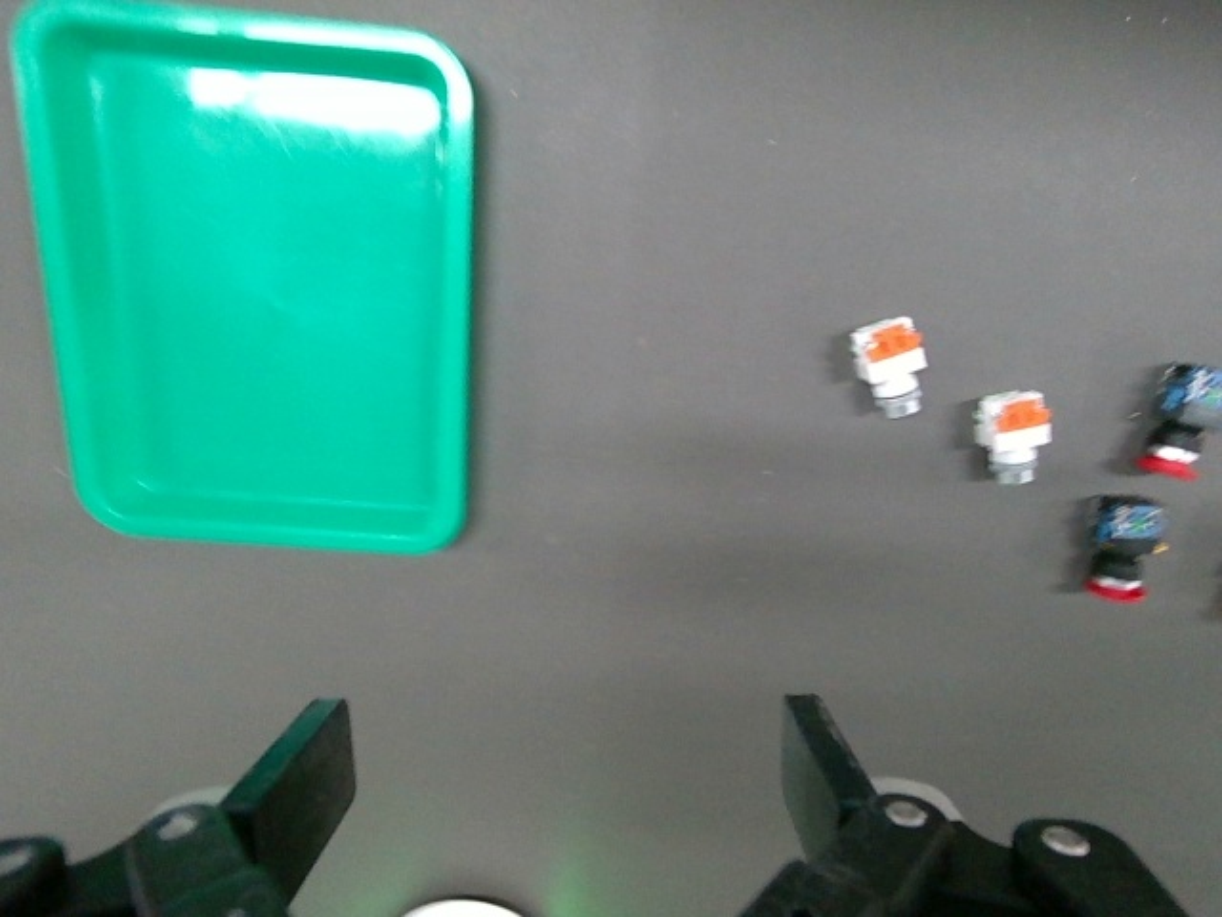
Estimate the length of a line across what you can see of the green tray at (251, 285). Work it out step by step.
True size ≈ 26.9 cm
Opposite edges: (42, 272), (472, 280)
Size in pixels = √((472 - 42)² + (280 - 272)²) = 430 px
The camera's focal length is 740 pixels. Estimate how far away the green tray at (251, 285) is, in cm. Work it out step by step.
Depth = focal length × true size / size in pixels = 740 × 26.9 / 430 = 46.3 cm
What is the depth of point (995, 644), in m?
0.59
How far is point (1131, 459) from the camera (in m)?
0.54
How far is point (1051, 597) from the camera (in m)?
0.58
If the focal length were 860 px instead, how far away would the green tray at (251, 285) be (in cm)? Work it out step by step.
Depth = focal length × true size / size in pixels = 860 × 26.9 / 430 = 53.8 cm
